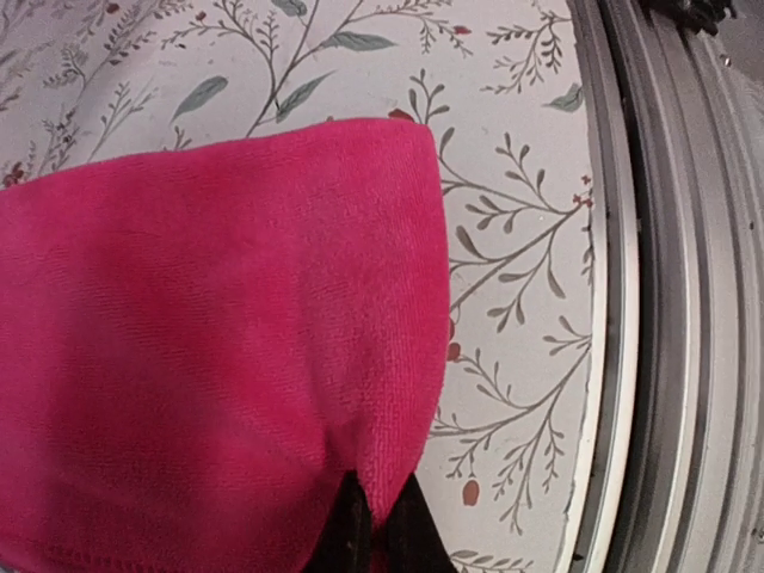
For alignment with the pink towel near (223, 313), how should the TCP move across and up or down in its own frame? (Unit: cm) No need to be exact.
Move 4 cm left and 3 cm up.
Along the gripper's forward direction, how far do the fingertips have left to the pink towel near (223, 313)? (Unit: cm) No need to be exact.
About 3 cm, forward only.
